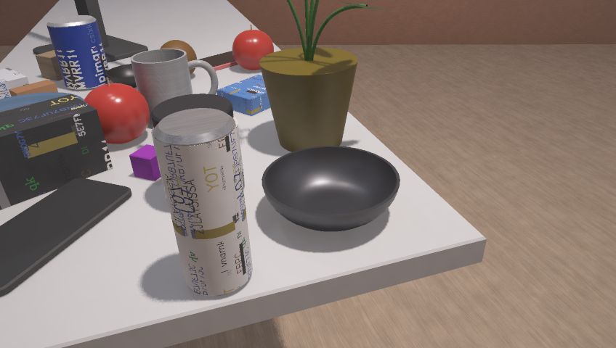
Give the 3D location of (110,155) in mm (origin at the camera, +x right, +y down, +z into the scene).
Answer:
(-240, -23, 549)

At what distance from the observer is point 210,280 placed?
328 mm

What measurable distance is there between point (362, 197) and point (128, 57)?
0.699 metres

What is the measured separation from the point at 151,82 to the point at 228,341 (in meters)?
0.808

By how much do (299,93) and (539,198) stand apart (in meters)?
1.505

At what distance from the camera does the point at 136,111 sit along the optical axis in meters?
0.547

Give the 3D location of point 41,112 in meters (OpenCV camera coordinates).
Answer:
(-0.283, -0.065, 0.478)

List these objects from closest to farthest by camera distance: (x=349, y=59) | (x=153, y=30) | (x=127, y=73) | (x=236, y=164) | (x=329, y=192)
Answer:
1. (x=236, y=164)
2. (x=329, y=192)
3. (x=349, y=59)
4. (x=127, y=73)
5. (x=153, y=30)

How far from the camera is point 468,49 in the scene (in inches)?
137.47

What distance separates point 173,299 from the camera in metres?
0.340

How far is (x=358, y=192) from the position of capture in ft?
1.480

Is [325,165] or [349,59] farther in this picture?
[349,59]

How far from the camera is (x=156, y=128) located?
0.945 feet

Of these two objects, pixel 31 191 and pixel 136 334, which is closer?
pixel 136 334

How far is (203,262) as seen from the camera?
320 millimetres

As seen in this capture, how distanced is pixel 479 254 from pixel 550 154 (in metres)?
1.846

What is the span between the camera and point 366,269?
1.197 ft
